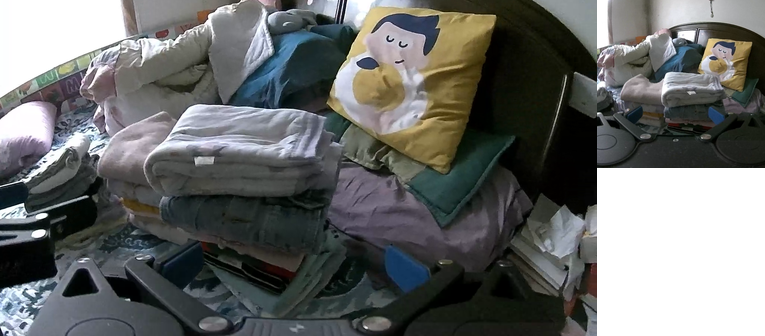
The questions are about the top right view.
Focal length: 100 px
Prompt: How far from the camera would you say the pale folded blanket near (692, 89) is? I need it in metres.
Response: 0.319 m.

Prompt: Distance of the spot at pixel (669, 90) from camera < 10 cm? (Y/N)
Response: N.

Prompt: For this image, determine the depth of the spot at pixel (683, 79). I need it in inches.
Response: 14.7 in.

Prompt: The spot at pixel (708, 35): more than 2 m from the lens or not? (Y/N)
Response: N.

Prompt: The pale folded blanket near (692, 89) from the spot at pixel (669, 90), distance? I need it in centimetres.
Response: 7.1 cm.

